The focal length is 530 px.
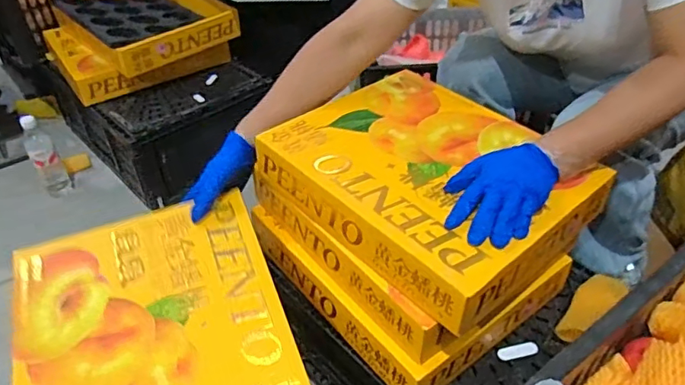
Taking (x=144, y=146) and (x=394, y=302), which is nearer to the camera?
(x=394, y=302)

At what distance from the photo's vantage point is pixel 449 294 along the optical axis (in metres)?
0.589

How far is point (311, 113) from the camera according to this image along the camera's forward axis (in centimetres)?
83.5

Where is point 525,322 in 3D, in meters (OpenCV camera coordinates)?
(0.282, 0.201, 0.820)

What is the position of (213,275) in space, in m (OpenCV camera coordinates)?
(-0.178, 0.114, 0.735)

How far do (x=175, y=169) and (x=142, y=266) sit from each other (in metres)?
0.624

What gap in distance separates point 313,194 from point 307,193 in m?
0.016

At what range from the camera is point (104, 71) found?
4.349 ft

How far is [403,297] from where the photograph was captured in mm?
651

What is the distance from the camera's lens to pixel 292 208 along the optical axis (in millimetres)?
793

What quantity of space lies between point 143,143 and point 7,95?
3.262ft

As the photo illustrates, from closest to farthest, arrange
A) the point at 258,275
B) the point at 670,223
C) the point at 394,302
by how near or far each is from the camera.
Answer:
the point at 394,302
the point at 258,275
the point at 670,223

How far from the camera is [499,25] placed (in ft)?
2.864

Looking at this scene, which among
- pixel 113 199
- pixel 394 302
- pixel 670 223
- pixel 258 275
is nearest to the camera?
pixel 394 302

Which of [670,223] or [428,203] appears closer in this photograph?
[428,203]

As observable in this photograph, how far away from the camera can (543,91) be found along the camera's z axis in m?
1.029

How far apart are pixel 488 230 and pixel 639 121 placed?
0.278 metres

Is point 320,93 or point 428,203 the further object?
point 320,93

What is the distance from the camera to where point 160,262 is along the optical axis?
29.51 inches

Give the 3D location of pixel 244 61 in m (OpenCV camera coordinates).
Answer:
(-0.268, -0.360, 1.459)

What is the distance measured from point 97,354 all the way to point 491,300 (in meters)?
0.482

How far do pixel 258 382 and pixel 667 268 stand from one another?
45.5 centimetres

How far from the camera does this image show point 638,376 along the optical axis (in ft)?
1.583
